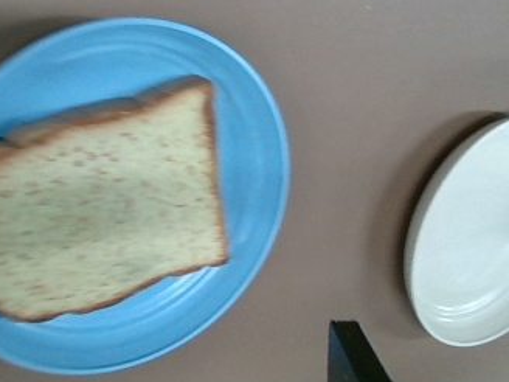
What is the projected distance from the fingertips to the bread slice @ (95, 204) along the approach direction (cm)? Around 14.8 centimeters.
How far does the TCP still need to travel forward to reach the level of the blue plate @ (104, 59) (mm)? Around 153 millimeters.
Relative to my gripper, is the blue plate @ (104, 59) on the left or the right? Left.
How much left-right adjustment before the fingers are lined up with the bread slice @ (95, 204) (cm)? 4.0 centimeters left.
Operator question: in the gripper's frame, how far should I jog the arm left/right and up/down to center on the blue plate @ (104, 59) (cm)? 3.4 centimeters left and 7.3 centimeters up.
